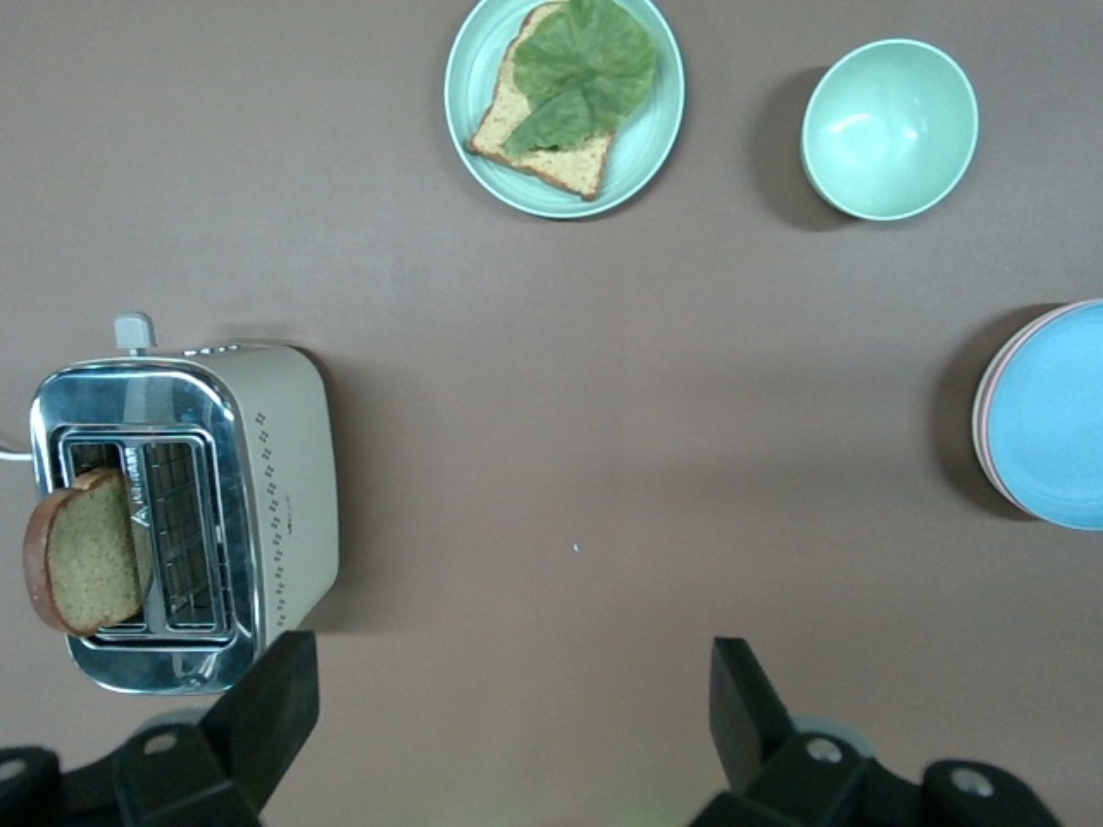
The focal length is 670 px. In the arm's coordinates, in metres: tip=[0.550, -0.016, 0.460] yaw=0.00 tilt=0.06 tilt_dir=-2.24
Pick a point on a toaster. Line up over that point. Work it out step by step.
Toaster: at (183, 517)
Spot straight below the gripper: (565, 419)
Offset right in the image ≈ -0.283 m
Offset up in the image ≈ -0.049 m
Image right, in the arm's axes = (cos(yaw), sin(yaw)) = (cos(0.00), sin(0.00)) = (1.000, 0.000)
Image up, in the arm's axes = (-sin(yaw), cos(yaw)) = (0.000, 1.000)
Move = offset right · image right + offset up · image up = -0.283 · (1.000, 0.000) + (-0.049) · (0.000, 1.000) = (-0.283, -0.049) m
Target = tip + move = (0.550, -0.016) + (-0.283, -0.049) = (0.267, -0.065) m
Distance to move = √((-0.283)² + (-0.049)²) = 0.287 m
Lined up before the move (within 0.02 m)? 0.287 ≥ 0.02, so no
